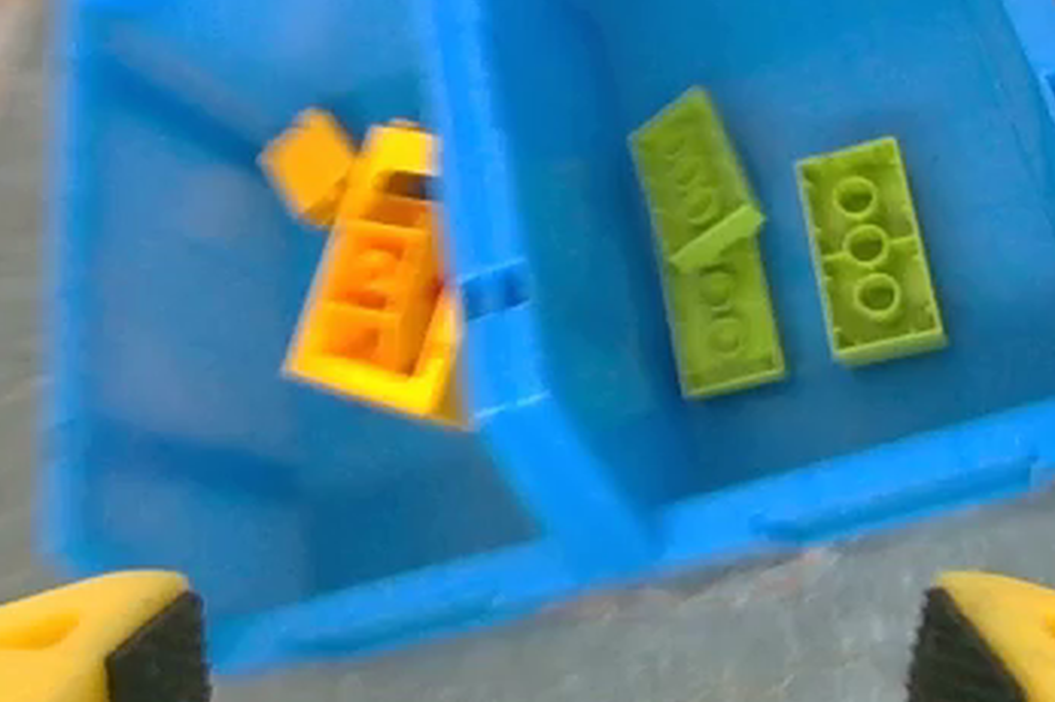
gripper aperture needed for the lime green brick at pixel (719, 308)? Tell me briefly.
3.2 centimeters

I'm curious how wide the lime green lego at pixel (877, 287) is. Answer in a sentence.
My estimate is 3.2 centimeters.

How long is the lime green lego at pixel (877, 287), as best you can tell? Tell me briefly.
around 6.8 centimeters

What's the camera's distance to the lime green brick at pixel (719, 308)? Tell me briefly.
Around 37.9 centimeters.

